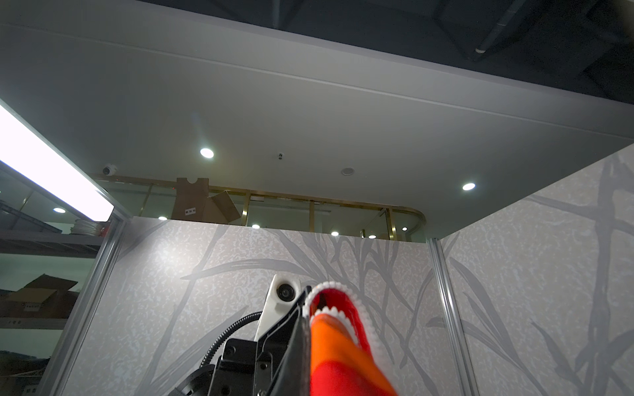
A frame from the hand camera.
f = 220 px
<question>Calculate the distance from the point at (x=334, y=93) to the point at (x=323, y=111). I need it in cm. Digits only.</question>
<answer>16</answer>
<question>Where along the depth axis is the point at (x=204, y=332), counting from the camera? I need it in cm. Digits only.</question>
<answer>59</answer>
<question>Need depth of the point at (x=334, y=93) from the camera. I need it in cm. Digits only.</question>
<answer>161</answer>
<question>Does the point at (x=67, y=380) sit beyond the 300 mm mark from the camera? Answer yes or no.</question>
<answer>yes</answer>
